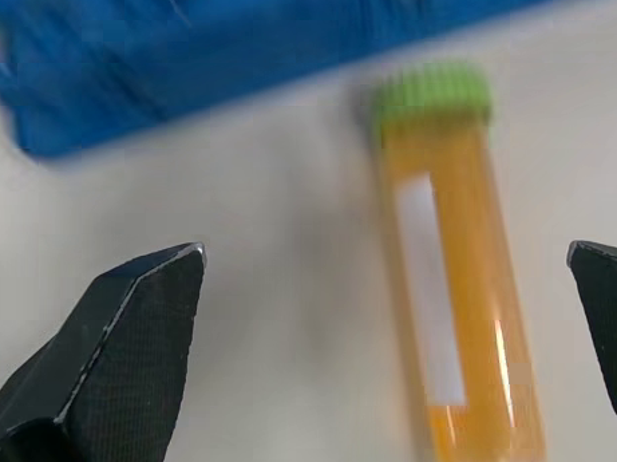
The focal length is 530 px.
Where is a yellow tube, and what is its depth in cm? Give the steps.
Pixel: (450, 263)
Opposite edges: (398, 306), (514, 287)
Size in pixels = √((514 − 398)² + (306 − 287)²) = 118 px
Actual size ≈ 3.4 cm
Distance from the camera = focal length × actual size / size in pixels = 530 × 3.4 / 118 = 15.3 cm
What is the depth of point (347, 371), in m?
0.16
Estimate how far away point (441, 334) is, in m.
0.14
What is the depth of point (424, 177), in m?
0.15
